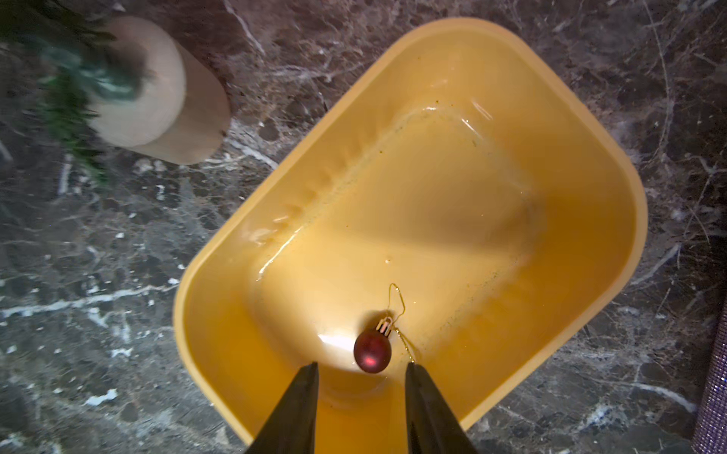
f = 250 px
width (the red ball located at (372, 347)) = 3 centimeters
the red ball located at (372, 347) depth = 18 centimeters
